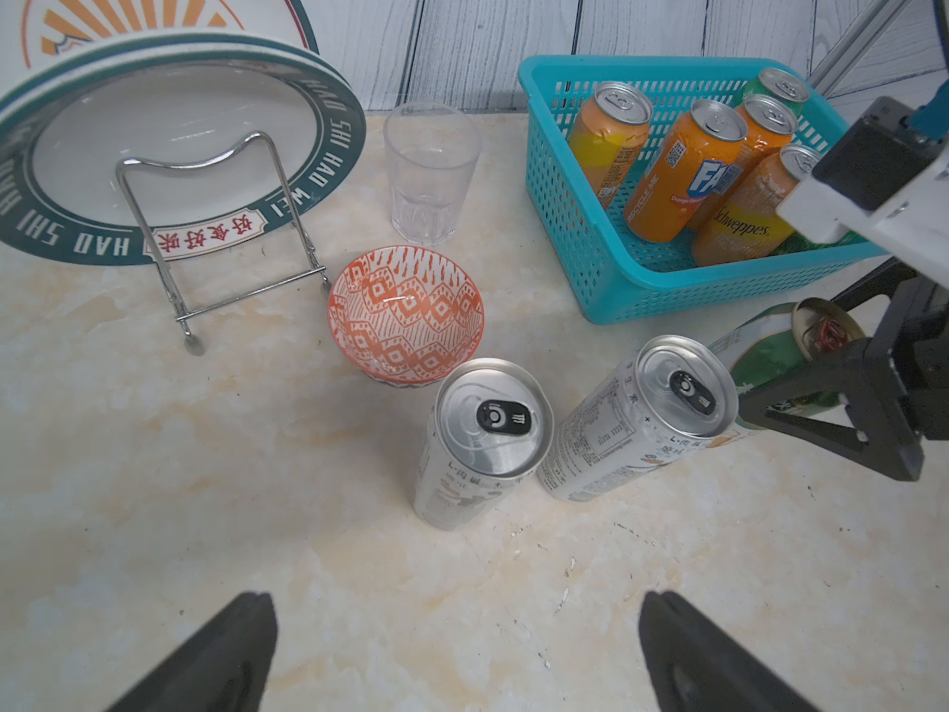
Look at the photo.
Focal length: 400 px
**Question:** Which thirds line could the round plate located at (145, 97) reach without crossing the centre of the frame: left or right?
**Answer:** Left.

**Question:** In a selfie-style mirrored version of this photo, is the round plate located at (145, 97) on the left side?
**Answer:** No.

